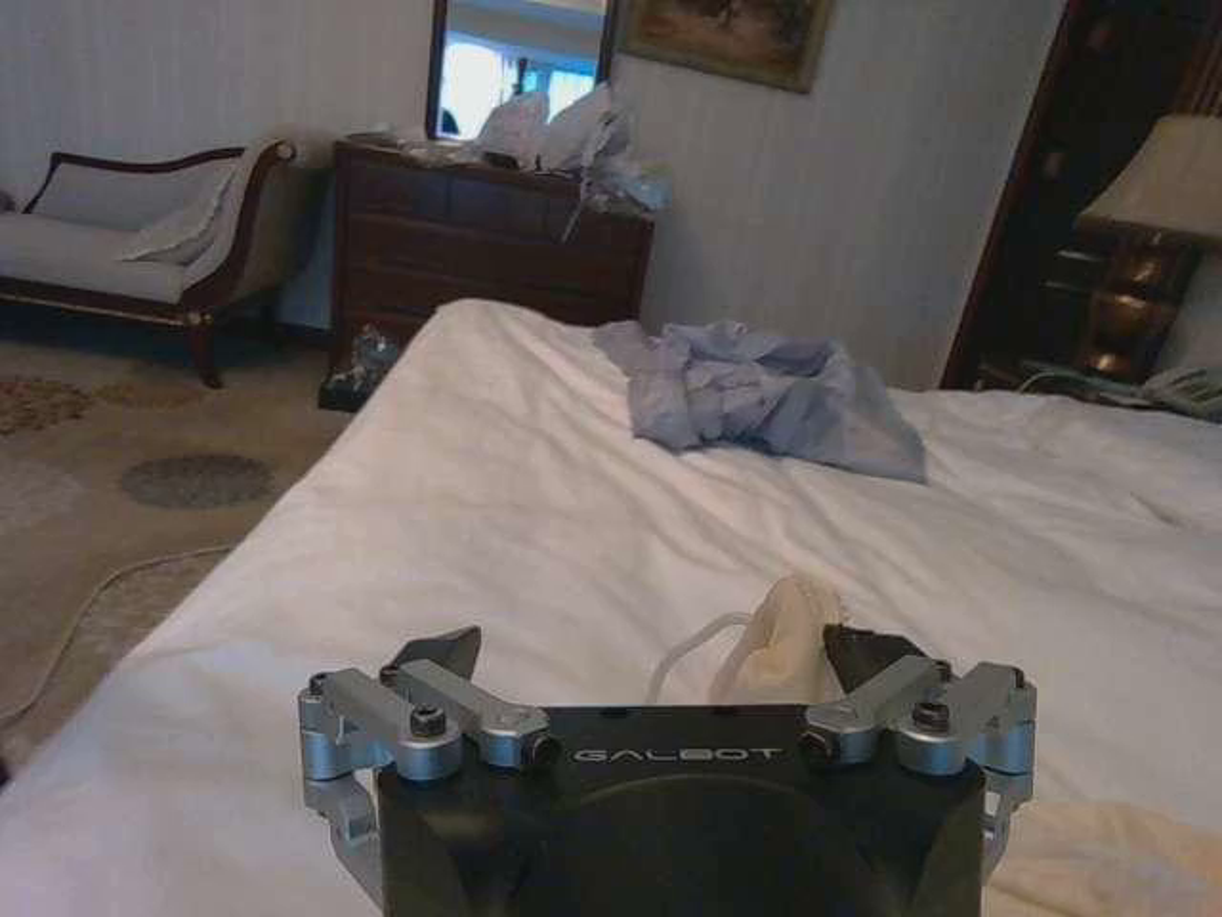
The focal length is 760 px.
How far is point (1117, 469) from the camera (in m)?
1.14
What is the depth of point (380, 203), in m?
2.70
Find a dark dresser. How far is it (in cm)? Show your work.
Position in the image: (426, 237)
Endpoints: (336, 254), (647, 263)
Apparent size = sqrt((647 - 336)^2 + (263 - 254)^2) = 311 px
Physical size: about 114.8 cm
Depth = focal length * physical size / apparent size = 760 * 114.8 / 311 = 280.5 cm
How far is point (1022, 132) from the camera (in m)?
3.25
